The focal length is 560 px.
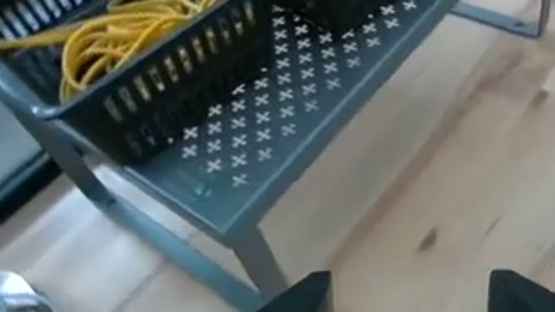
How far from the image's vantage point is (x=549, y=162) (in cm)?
35.3

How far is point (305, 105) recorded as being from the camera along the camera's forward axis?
0.25m

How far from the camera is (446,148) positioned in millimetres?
384

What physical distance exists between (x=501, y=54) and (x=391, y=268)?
205mm

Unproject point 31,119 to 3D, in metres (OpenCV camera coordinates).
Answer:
(-0.149, -0.022, 0.370)

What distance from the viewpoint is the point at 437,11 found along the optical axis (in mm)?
277

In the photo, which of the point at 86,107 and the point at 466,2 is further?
the point at 466,2

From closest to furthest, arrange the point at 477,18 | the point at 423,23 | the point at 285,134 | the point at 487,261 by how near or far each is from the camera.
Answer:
the point at 285,134
the point at 423,23
the point at 487,261
the point at 477,18

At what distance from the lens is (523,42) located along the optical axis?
42.9 centimetres

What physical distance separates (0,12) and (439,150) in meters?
0.27

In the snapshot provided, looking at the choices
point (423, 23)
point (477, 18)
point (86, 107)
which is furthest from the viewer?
point (477, 18)

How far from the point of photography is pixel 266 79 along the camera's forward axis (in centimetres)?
27.0

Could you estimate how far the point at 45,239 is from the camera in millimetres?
429

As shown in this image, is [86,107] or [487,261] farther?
[487,261]

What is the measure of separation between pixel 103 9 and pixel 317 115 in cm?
15.9

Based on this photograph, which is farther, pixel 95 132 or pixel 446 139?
pixel 446 139

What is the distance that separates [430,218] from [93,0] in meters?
0.24

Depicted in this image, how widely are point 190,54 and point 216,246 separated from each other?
0.18 m

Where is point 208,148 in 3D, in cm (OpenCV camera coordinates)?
(-2.9, -0.3, 25.1)

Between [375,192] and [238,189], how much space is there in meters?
0.17

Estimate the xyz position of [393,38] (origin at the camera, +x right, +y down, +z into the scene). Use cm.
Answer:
(5.6, -5.6, 26.6)

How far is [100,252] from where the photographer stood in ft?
1.34

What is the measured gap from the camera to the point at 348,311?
32.8cm
